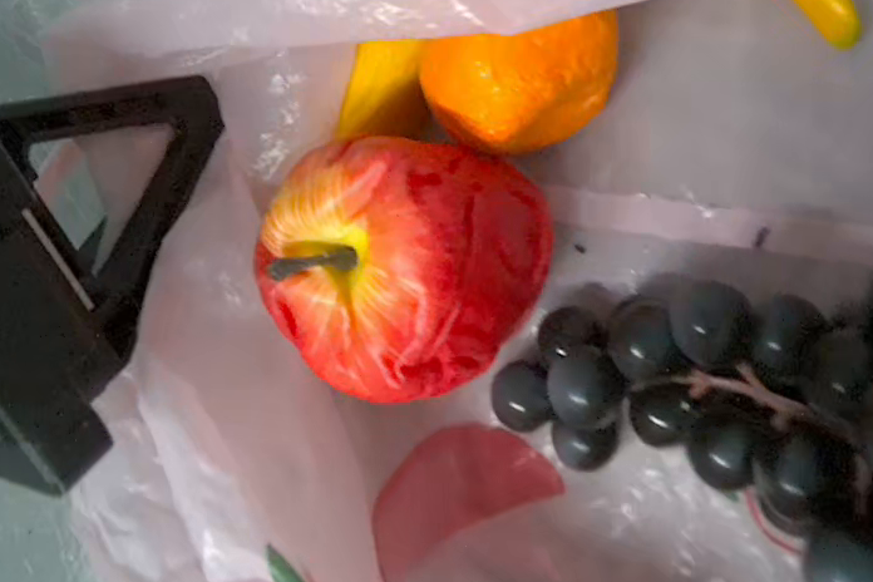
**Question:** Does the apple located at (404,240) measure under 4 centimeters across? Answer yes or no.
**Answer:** No.

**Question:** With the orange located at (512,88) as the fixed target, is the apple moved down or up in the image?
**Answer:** Up.

